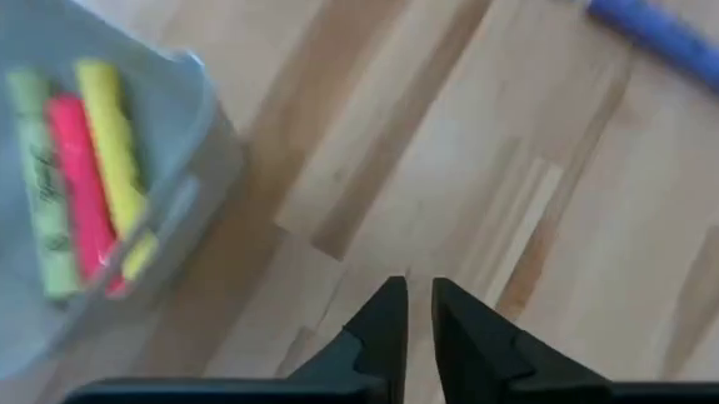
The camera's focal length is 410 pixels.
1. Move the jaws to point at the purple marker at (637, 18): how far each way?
Right by 13.9 cm, up by 9.2 cm.
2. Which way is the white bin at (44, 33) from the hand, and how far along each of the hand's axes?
Left by 20.2 cm, up by 8.2 cm, forward by 15.0 cm.
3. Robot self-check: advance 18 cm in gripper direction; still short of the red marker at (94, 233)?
No.
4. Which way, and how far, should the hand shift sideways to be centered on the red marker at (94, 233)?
Left by 15.6 cm.
